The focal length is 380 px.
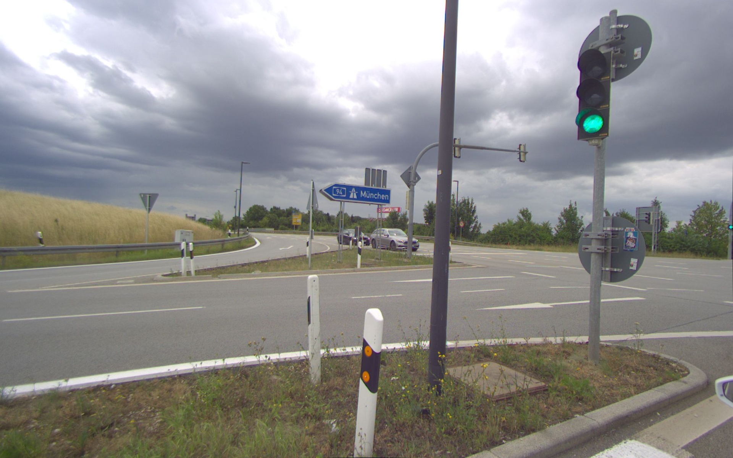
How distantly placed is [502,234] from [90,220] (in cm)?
3811

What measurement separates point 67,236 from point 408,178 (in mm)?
18135

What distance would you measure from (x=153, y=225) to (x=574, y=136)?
91.8 ft

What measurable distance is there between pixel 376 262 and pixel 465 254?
741 centimetres

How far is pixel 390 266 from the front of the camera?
14.4m

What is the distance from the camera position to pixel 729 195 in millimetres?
31189

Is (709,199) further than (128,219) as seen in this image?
Yes

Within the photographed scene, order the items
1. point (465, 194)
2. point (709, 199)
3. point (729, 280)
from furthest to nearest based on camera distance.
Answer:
point (465, 194), point (709, 199), point (729, 280)

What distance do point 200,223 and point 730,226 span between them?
48637 millimetres

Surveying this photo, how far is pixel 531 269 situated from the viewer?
47.0ft

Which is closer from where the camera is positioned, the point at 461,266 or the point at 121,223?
the point at 461,266

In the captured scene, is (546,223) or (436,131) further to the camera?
(546,223)

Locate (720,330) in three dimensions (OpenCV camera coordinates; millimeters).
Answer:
(5493, 1488, 5887)

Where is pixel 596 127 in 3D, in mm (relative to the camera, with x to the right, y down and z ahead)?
(2397, -1056, 3959)

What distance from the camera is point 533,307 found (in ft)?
24.8

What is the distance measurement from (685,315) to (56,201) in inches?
1489

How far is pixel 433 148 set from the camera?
342 cm

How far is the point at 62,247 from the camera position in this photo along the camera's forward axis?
50.8ft

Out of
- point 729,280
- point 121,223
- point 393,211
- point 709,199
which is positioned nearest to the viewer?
point 729,280

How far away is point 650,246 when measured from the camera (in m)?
30.6

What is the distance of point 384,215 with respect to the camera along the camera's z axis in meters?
66.7

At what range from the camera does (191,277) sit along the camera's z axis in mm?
10854

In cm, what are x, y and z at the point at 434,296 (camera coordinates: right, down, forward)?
(147, 140, 845)
